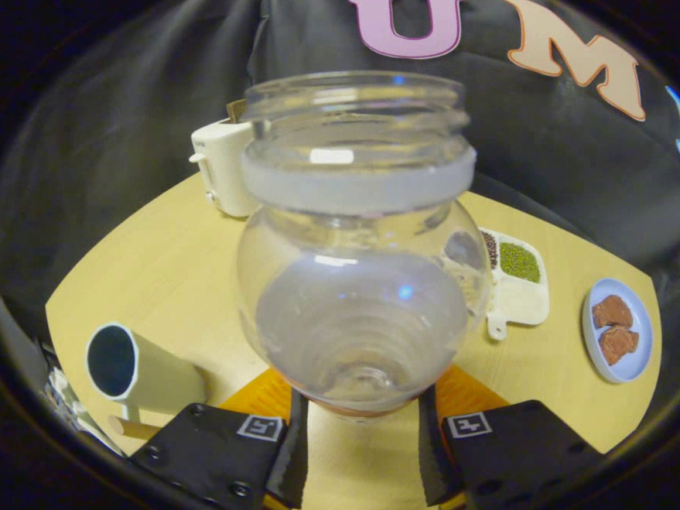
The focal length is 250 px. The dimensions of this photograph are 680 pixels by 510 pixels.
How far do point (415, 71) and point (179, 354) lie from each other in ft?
2.33

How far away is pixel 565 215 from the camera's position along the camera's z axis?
1.274 ft

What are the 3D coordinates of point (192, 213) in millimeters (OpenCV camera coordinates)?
(-317, -101, 469)

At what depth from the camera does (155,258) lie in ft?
1.26

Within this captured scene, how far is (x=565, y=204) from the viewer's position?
374 mm

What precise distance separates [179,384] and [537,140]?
0.69 m

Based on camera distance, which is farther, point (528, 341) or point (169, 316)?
point (169, 316)

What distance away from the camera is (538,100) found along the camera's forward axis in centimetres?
27.2

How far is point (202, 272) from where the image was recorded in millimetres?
345

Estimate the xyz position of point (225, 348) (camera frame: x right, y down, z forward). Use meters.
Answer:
(-0.136, 0.122, 0.256)

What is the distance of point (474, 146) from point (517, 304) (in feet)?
1.32

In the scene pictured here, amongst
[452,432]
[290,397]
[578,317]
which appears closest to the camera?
[452,432]

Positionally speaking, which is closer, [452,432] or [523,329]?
[452,432]

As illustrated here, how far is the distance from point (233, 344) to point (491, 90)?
64.4cm

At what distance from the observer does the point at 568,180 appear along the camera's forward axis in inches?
13.24

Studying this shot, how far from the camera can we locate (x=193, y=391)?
19.8 cm

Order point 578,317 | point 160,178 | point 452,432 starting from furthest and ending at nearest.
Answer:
point 160,178, point 578,317, point 452,432

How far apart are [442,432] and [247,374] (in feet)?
0.76

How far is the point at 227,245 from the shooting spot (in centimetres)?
37.7

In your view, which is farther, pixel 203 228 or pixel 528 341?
pixel 203 228

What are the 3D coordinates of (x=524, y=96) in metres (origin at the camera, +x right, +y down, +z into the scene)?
(0.335, -0.355, 0.288)

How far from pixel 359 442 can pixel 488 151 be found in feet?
1.97

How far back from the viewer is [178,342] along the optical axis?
264 mm
